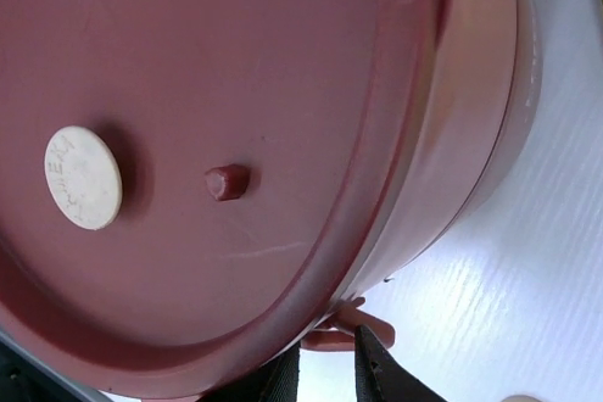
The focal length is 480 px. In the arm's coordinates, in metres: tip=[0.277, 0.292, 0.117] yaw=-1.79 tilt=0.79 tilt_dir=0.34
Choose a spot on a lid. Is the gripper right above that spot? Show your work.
Lid: pixel (283, 81)
Spot straight below the gripper: (324, 331)
Error right in the image: about 0.024 m, ignoring height (the point only appears left of the landing spot because of the viewpoint)
Error up in the image: about 0.065 m
Image right, in the arm's axes = (cos(yaw), sin(yaw)) = (cos(-1.79), sin(-1.79)) = (-0.217, -0.976)
Image up, in the arm's axes = (-sin(yaw), cos(yaw)) = (0.976, -0.217)
Move = error right * image right + error up * image up = 0.024 * (-0.217, -0.976) + 0.065 * (0.976, -0.217) = (0.058, -0.038) m
Goal = tip + move = (0.277, 0.292) + (0.058, -0.038) = (0.335, 0.254) m
Distance to move = sqrt(0.058^2 + (-0.038)^2) = 0.069 m
Lined up (within 0.02 m)? 0.069 >= 0.02, so no
